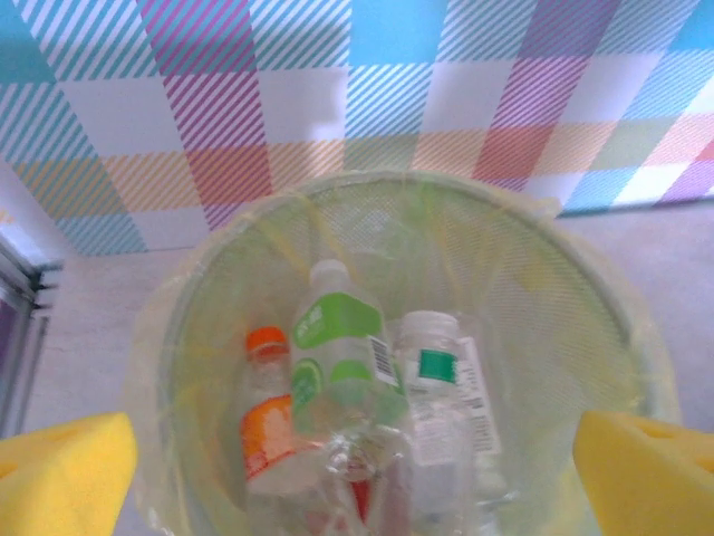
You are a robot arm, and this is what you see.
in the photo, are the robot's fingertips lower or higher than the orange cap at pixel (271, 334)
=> Lower.
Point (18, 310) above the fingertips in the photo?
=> Yes.
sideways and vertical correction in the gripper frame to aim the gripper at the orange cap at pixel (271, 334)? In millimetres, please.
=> 61 mm to the left, 121 mm down.
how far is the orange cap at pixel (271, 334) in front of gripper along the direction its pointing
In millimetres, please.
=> About 214 mm.
